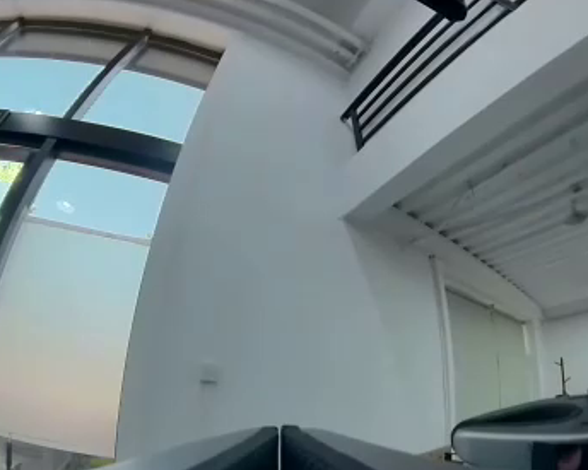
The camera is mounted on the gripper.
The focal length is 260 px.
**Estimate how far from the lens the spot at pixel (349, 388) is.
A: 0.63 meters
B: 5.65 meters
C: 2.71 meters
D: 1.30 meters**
D

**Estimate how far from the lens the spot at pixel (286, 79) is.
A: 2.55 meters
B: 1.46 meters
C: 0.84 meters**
A

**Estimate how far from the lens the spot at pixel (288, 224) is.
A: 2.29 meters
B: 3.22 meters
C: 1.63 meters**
C

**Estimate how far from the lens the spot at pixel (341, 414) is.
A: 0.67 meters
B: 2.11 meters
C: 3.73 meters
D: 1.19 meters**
D

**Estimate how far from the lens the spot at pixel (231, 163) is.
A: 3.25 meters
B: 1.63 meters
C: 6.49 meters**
B

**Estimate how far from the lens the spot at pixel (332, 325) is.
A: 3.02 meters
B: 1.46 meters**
B

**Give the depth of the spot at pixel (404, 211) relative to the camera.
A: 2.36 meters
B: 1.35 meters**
A

